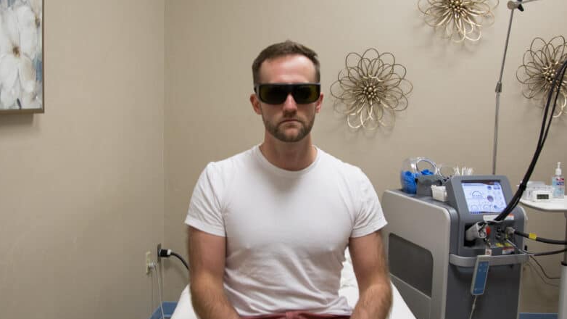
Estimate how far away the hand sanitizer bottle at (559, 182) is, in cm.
238.5
